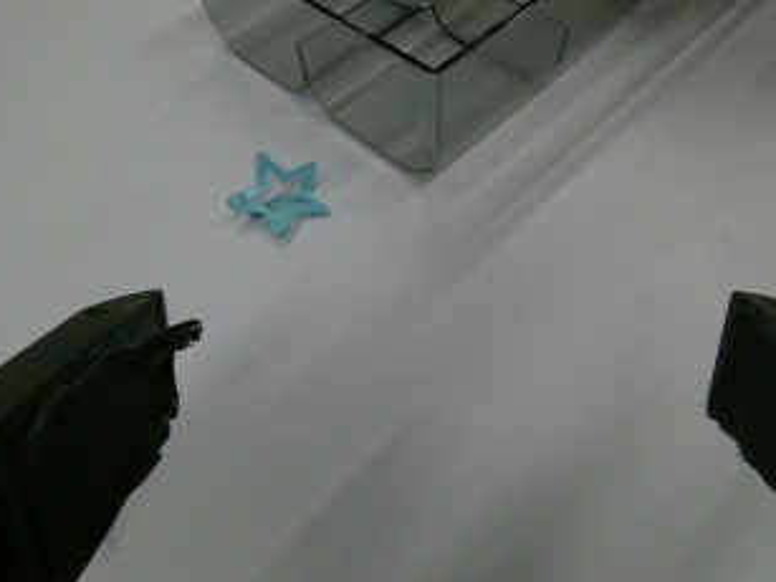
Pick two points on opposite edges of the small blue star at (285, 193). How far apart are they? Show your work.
Physical size ≈ 2.3 cm
Opposite edges: (256, 175), (319, 214)
Size in pixels = √((319 − 256)² + (214 − 175)²) = 74 px
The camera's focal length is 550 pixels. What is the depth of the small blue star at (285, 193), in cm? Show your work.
Depth = focal length × physical size / size in pixels = 550 × 2.3 / 74 = 17.1 cm
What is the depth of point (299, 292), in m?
0.160
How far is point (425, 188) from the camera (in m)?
0.177
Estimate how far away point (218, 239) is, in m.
0.172
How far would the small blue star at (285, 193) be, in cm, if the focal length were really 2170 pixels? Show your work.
Depth = focal length × physical size / size in pixels = 2170 × 2.3 / 74 = 67.4 cm
